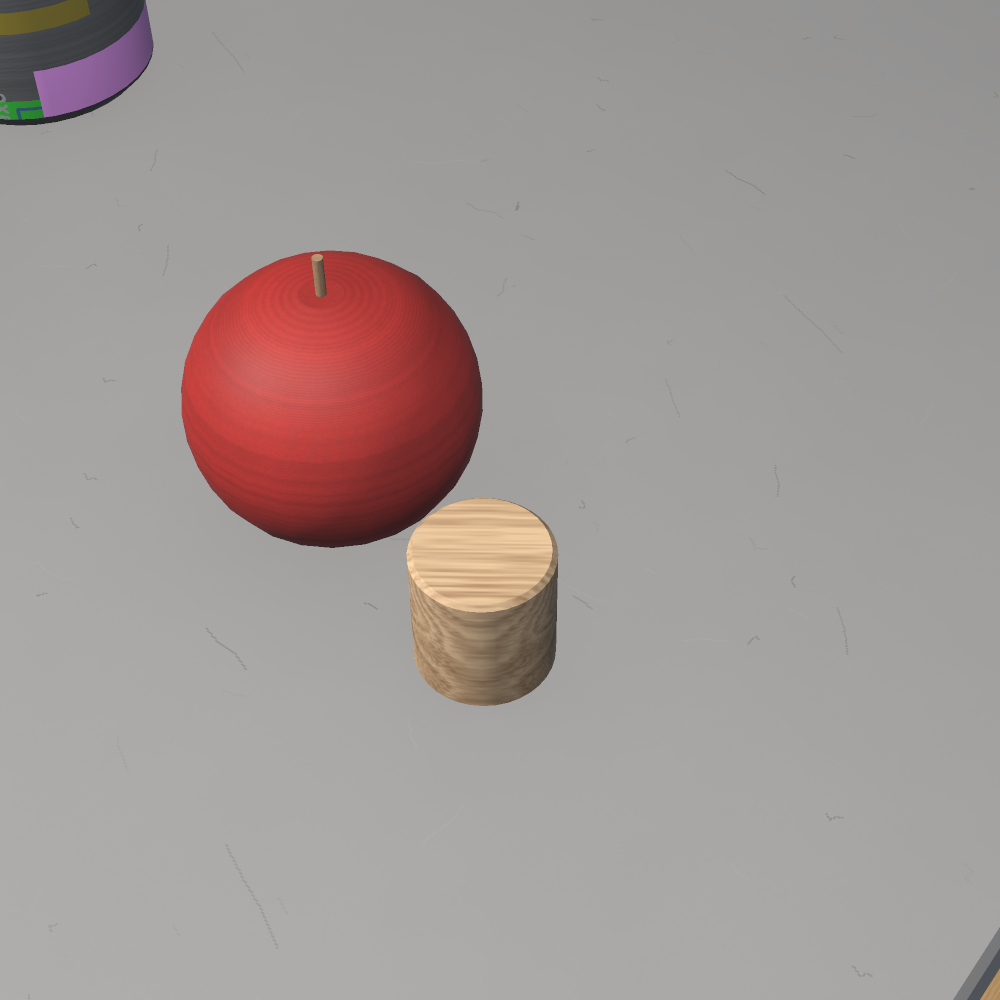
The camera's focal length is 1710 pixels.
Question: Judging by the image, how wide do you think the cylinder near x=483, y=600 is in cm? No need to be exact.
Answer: approximately 3cm

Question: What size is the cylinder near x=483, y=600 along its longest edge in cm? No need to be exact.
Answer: approximately 5cm

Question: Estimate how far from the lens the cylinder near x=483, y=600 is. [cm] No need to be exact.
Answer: approximately 36cm

